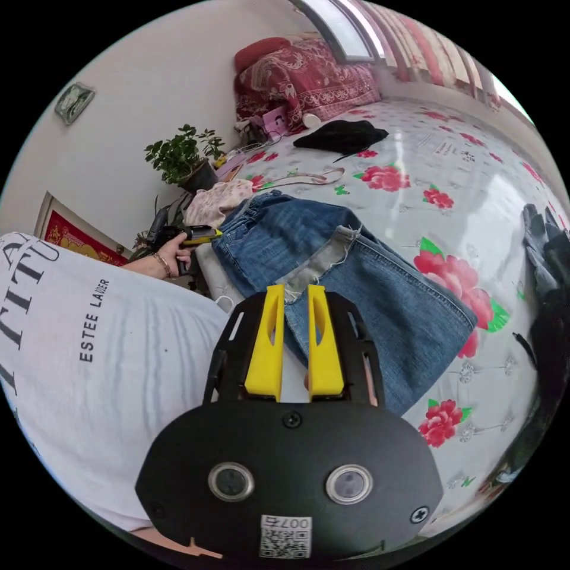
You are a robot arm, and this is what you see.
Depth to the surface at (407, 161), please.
~35.7 centimetres
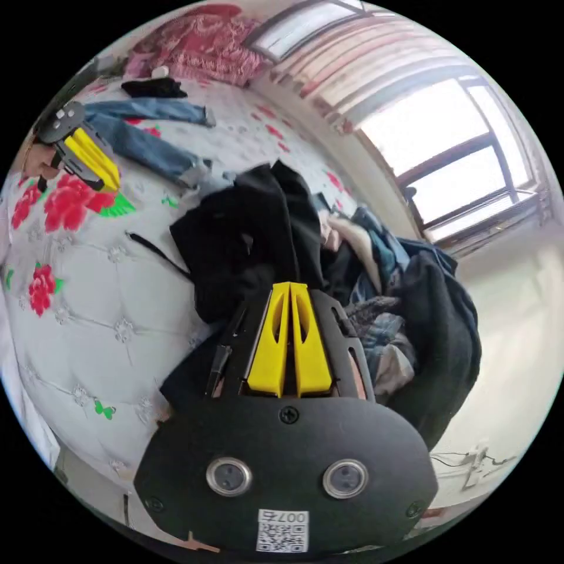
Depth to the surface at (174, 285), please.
~24.8 centimetres
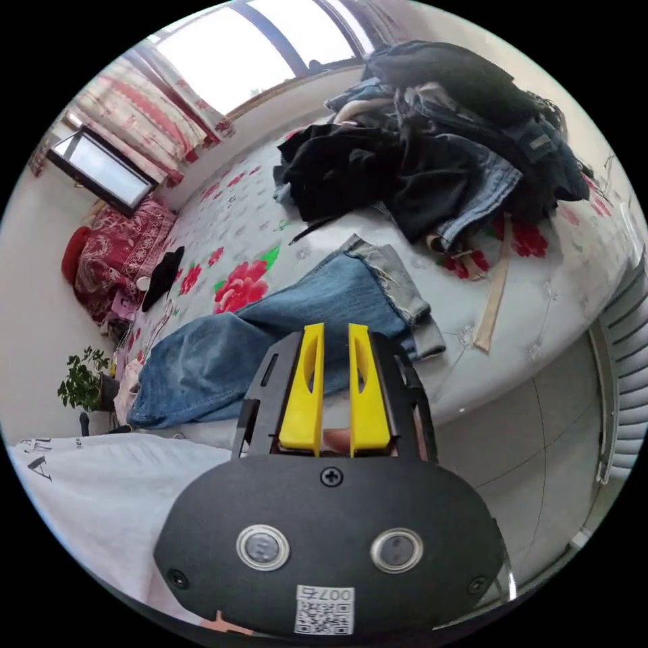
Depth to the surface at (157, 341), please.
~61.6 centimetres
